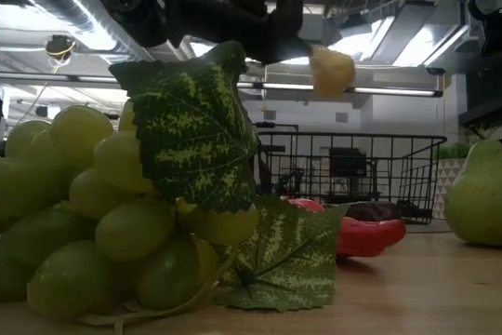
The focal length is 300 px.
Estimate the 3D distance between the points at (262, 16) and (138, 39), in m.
0.166
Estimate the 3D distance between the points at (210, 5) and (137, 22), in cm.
9.0
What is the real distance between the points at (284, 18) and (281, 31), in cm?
1.8
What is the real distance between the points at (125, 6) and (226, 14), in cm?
11.4
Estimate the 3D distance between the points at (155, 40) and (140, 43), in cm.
2.2
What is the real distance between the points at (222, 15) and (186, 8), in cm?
4.5
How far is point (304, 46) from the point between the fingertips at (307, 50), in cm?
1.8
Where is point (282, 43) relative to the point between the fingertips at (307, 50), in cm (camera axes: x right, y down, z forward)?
-3.9, 1.3, -6.3
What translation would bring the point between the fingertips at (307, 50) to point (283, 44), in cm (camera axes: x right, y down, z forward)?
-3.8, 1.6, -6.5
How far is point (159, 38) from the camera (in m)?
0.403
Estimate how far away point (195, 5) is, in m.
0.363
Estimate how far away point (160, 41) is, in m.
0.409
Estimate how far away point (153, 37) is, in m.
0.396
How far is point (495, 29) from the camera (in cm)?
37.6
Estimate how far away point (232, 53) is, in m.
0.498
